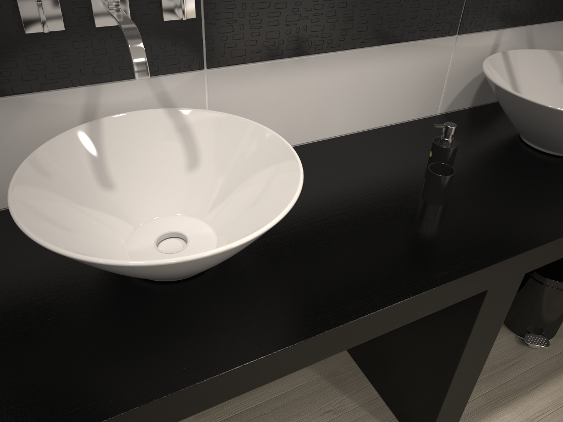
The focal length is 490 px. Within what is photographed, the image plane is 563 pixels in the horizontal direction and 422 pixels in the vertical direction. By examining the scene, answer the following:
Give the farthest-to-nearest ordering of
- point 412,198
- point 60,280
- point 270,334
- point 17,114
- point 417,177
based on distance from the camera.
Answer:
point 417,177
point 412,198
point 17,114
point 60,280
point 270,334

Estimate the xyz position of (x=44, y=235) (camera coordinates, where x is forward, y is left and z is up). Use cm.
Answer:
(82, 40, -7)

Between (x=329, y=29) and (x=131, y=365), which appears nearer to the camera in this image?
(x=131, y=365)

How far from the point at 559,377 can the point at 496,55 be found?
1.23 metres

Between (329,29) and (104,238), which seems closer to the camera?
(104,238)

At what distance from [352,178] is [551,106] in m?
0.56

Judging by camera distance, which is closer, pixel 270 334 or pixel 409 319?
pixel 270 334

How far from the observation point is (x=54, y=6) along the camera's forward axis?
100cm

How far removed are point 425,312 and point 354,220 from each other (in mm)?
276

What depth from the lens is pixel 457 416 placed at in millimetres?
1542

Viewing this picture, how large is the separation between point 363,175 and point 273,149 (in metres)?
0.39

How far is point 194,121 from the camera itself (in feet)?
3.90

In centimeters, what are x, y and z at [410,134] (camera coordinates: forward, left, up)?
(160, -42, 20)

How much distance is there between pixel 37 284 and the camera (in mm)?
988

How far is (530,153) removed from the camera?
60.2 inches

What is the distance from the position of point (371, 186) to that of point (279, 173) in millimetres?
386

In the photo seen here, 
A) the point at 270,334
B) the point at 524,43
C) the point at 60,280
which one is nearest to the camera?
the point at 270,334

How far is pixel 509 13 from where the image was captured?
1.63 metres

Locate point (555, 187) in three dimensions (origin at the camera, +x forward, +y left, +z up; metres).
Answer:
(1.37, -0.77, 0.02)

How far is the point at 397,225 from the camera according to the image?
3.92ft

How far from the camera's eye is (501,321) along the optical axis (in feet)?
4.25

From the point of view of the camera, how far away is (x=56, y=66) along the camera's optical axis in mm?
1072

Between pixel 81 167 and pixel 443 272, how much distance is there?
0.83 meters
